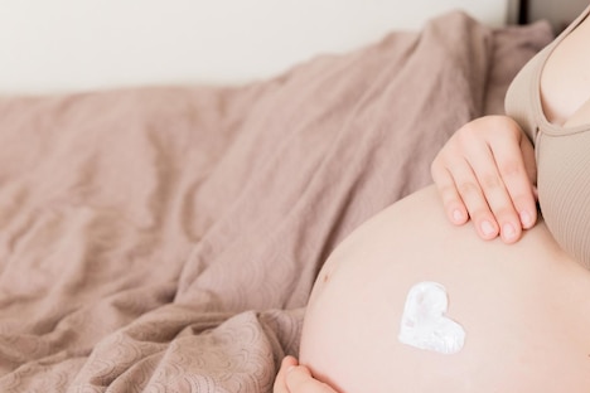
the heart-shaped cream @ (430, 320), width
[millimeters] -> 63
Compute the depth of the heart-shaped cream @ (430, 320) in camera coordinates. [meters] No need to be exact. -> 1.04
